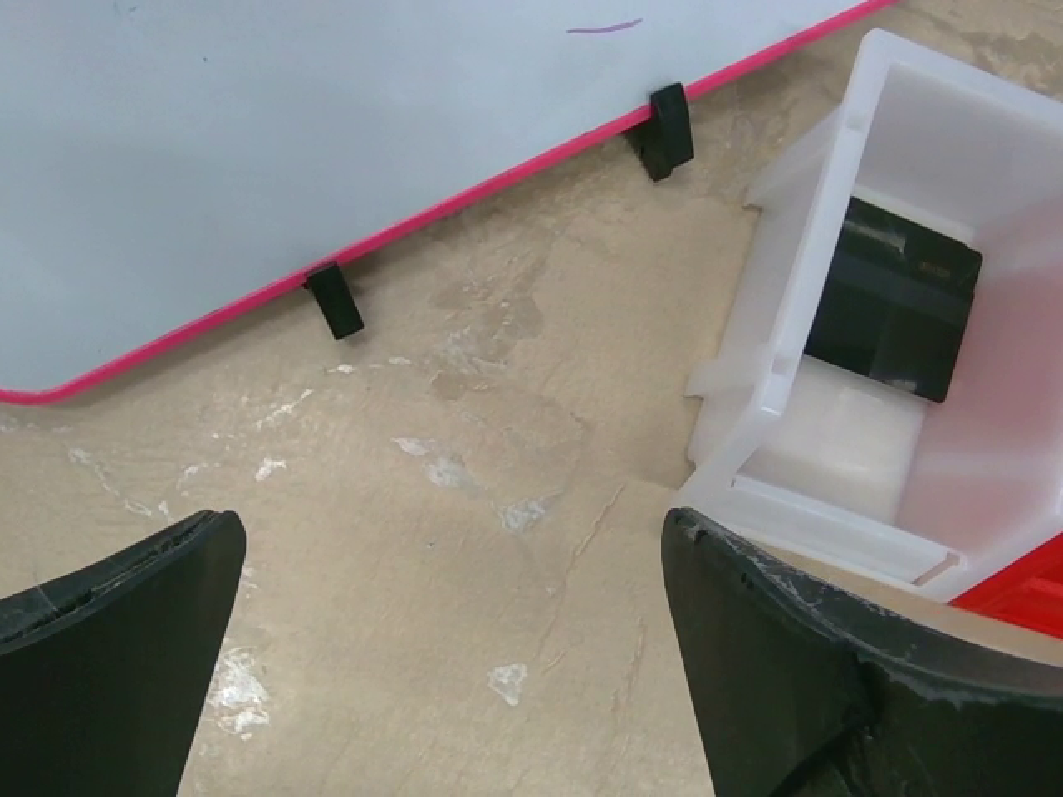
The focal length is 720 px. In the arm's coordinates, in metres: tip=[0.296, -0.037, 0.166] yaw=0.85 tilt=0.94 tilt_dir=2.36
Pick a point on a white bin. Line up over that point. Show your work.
White bin: pixel (897, 485)
Spot straight below the gripper: (435, 503)
Offset right in the picture ~ 0.205 m
Offset up in the picture ~ 0.008 m
Picture right, in the arm's axes = (cos(yaw), sin(yaw)) = (cos(0.85), sin(0.85)) = (0.660, 0.751)
Picture up, in the arm's axes = (-sin(yaw), cos(yaw)) = (-0.751, 0.660)
Move = offset right * picture right + offset up * picture up = 0.205 * (0.660, 0.751) + 0.008 * (-0.751, 0.660) = (0.129, 0.159) m
Goal = tip + move = (0.296, -0.037) + (0.129, 0.159) = (0.425, 0.122) m
Length of the move = sqrt(0.129**2 + 0.159**2) = 0.205 m
Lined up to begin with (within 0.02 m)? 0.205 >= 0.02, so no
